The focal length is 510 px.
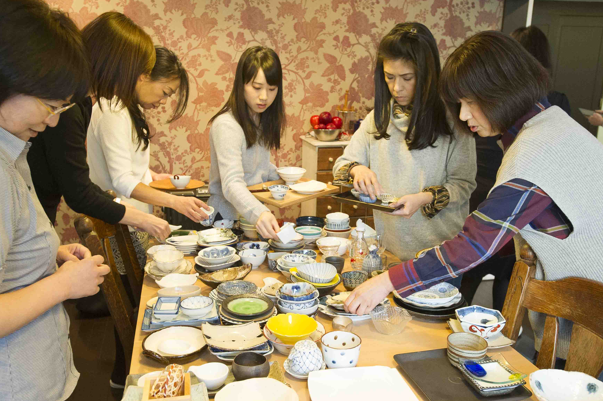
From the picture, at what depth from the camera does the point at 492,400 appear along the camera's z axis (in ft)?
3.78

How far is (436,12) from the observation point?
484 cm

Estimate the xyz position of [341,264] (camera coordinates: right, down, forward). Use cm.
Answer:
(15, 25, 194)

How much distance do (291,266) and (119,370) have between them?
1174mm

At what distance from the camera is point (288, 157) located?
15.8ft

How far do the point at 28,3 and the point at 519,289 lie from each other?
1411 millimetres

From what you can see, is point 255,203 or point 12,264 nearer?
point 12,264

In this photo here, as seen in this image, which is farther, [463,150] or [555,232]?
[463,150]

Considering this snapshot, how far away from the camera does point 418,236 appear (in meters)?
2.20

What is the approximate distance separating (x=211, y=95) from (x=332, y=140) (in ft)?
3.73

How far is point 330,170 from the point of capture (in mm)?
4423

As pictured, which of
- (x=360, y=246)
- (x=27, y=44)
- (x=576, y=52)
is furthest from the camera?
(x=576, y=52)

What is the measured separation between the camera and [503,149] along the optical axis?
1.58 metres

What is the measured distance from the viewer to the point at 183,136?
447cm

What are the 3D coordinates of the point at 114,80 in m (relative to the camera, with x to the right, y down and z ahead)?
(-0.74, -0.48, 2.00)

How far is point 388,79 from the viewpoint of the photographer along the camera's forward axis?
2.17 metres

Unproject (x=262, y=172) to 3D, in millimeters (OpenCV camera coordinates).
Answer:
(-202, -142, 2600)

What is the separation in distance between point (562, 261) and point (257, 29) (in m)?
3.69

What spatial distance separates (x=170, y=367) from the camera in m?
1.07

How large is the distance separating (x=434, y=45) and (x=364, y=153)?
0.60 m

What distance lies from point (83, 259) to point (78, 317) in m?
2.50

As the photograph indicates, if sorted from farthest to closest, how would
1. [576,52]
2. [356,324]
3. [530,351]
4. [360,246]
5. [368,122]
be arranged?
[576,52] > [530,351] > [368,122] > [360,246] > [356,324]

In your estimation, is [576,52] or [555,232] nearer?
[555,232]
